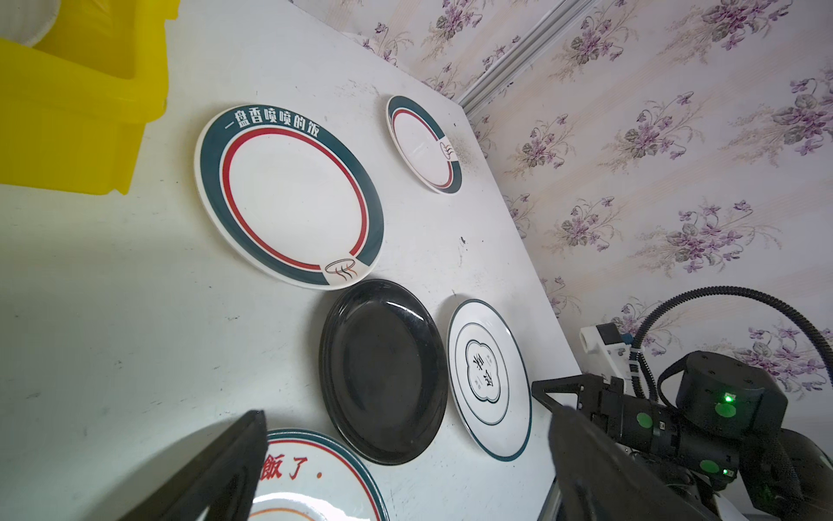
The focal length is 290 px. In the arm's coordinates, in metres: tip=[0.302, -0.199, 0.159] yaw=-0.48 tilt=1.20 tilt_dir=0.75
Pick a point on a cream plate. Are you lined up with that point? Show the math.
Cream plate: at (487, 371)
Spot straight below the gripper: (253, 452)
Gap right in the picture: about 0.278 m
Gap up in the picture: about 0.095 m
Picture right, in the arm's axes = (cos(yaw), sin(yaw)) = (cos(-0.48), sin(-0.48)) = (0.887, -0.462)
Picture up, in the arm's axes = (-sin(yaw), cos(yaw)) = (0.462, 0.887)
Move = gap right * picture right + gap up * picture up = 0.278 * (0.887, -0.462) + 0.095 * (0.462, 0.887) = (0.290, -0.044) m
Goal = tip + move = (0.302, -0.199) + (0.290, -0.044) = (0.592, -0.243) m
Distance to move = sqrt(0.290^2 + (-0.044)^2) = 0.293 m
Lined up (within 0.02 m)? 0.293 >= 0.02, so no
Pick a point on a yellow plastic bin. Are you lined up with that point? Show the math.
Yellow plastic bin: at (85, 85)
Spot straight below the gripper: (253, 452)
Gap right in the picture: about -0.128 m
Gap up in the picture: about 0.109 m
Picture right, in the arm's axes = (cos(yaw), sin(yaw)) = (cos(-0.48), sin(-0.48)) = (0.887, -0.462)
Picture up, in the arm's axes = (-sin(yaw), cos(yaw)) = (0.462, 0.887)
Move = gap right * picture right + gap up * picture up = -0.128 * (0.887, -0.462) + 0.109 * (0.462, 0.887) = (-0.063, 0.156) m
Goal = tip + move = (0.302, -0.199) + (-0.063, 0.156) = (0.239, -0.043) m
Distance to move = sqrt((-0.063)^2 + 0.156^2) = 0.168 m
Lined up (within 0.02 m)? 0.168 >= 0.02, so no
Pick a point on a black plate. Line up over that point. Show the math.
Black plate: at (383, 370)
Spot straight below the gripper: (253, 452)
Gap right in the picture: about 0.098 m
Gap up in the picture: about 0.065 m
Picture right, in the arm's axes = (cos(yaw), sin(yaw)) = (cos(-0.48), sin(-0.48)) = (0.887, -0.462)
Picture up, in the arm's axes = (-sin(yaw), cos(yaw)) = (0.462, 0.887)
Move = gap right * picture right + gap up * picture up = 0.098 * (0.887, -0.462) + 0.065 * (0.462, 0.887) = (0.117, 0.012) m
Goal = tip + move = (0.302, -0.199) + (0.117, 0.012) = (0.419, -0.187) m
Distance to move = sqrt(0.117^2 + 0.012^2) = 0.118 m
Lined up to begin with (within 0.02 m)? 0.118 >= 0.02, so no
